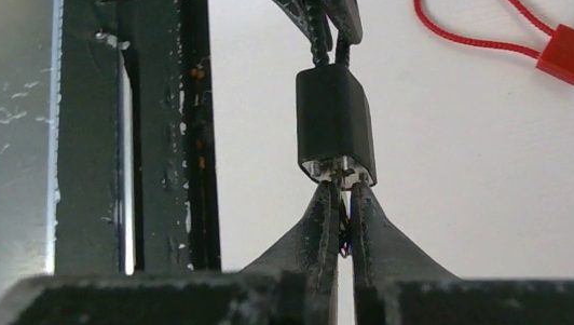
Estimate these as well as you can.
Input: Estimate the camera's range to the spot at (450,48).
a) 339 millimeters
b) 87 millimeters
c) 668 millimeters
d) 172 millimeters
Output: a
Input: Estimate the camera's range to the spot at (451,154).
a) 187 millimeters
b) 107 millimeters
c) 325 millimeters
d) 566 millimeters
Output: c
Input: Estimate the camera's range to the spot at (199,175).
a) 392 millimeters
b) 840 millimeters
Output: a
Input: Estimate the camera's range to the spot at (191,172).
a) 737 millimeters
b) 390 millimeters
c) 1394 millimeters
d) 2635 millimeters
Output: b
